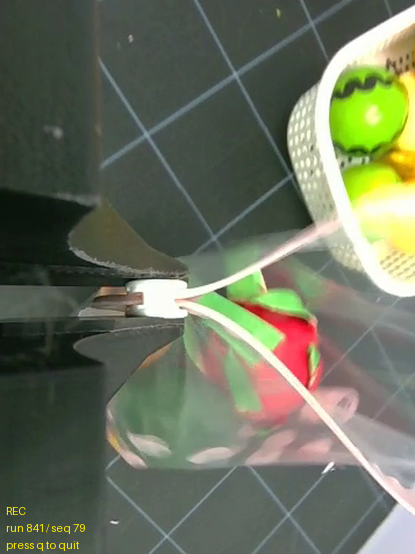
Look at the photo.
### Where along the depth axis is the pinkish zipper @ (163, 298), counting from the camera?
0.125 m

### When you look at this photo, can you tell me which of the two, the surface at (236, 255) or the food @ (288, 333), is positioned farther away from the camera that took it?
the surface at (236, 255)

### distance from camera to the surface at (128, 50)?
0.394 m

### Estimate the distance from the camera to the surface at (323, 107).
0.378 m

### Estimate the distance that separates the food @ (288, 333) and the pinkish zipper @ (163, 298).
0.208 m

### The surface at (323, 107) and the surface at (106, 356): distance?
0.350 m

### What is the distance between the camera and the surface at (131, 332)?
0.098 m

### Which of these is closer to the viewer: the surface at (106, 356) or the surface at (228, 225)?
the surface at (106, 356)

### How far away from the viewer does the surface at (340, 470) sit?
0.533 m

